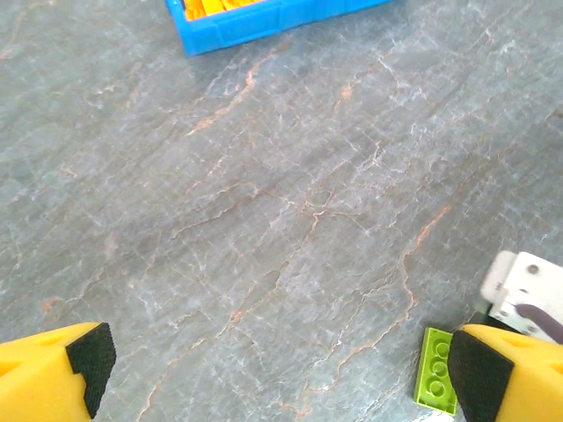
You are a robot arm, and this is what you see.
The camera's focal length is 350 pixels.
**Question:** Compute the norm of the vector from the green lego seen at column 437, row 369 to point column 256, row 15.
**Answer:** 38.8 centimetres

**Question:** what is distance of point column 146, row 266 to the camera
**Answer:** 33.9 centimetres

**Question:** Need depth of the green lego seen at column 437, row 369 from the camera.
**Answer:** 29.7 centimetres

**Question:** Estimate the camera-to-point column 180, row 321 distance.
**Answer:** 32.3 centimetres

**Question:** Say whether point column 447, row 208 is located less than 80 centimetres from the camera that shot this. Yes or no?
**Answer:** Yes

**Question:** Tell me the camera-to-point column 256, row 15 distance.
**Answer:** 36.7 centimetres

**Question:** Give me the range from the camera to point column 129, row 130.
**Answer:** 38.6 centimetres

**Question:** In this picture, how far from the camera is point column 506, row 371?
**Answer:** 7.2 centimetres

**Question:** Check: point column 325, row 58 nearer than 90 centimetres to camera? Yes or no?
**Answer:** Yes

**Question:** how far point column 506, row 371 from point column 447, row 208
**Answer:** 30.9 centimetres

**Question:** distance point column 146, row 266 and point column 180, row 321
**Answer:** 6.4 centimetres

